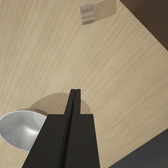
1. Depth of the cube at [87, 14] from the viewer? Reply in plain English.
In this image, the depth of the cube at [87, 14] is roughly 6.1 inches.
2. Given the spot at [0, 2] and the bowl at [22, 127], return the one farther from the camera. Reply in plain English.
Ranking the spot at [0, 2] and the bowl at [22, 127] by depth, the farther comes out as the bowl at [22, 127].
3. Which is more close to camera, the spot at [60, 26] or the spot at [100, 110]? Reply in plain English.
When the spot at [60, 26] and the spot at [100, 110] are compared by distance to the camera, the closer is the spot at [60, 26].
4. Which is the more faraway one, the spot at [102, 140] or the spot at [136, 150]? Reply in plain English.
Given the spot at [102, 140] and the spot at [136, 150], the farther one from the lens is the spot at [136, 150].
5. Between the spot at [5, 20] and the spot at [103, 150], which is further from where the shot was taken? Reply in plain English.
Comparing how far the spot at [103, 150] and the spot at [5, 20] are from the camera, the farther is the spot at [103, 150].
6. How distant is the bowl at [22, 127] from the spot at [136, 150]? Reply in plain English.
The segment joining the spot at [136, 150] and the bowl at [22, 127] has a length of 21.6 inches.
